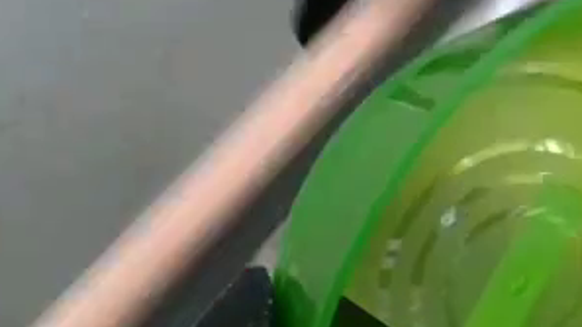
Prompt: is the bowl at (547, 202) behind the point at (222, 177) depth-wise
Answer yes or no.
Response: no

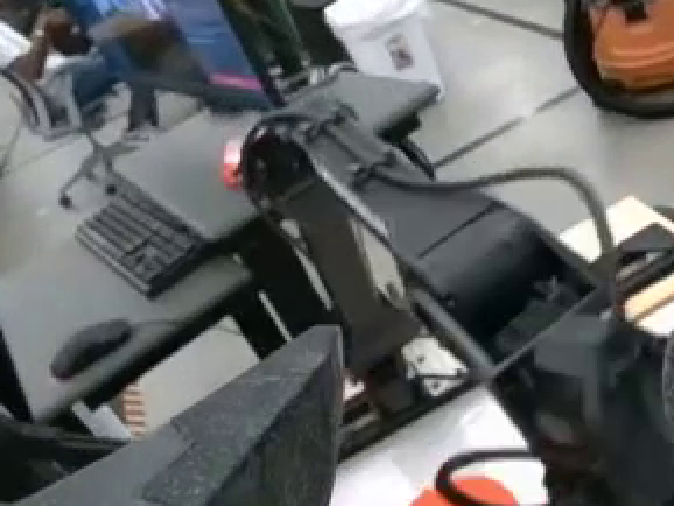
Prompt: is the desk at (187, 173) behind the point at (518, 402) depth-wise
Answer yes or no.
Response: yes

